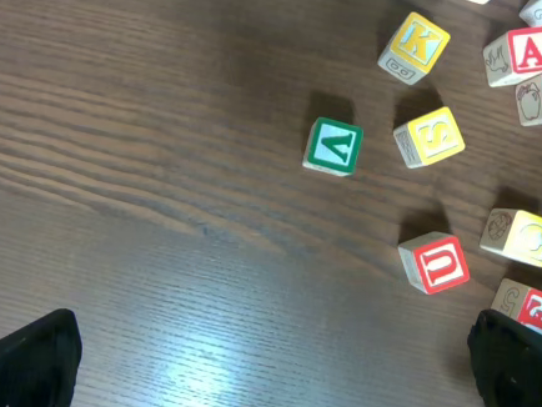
Taking max over x of the image's centre point and the yellow block located at (420, 41), which would be picked, the centre or the object?
the object

If the photo were rotated 180 degrees, which side of the yellow block located at (420, 41) would the yellow cube located at (520, 234) be on, right or left?
left

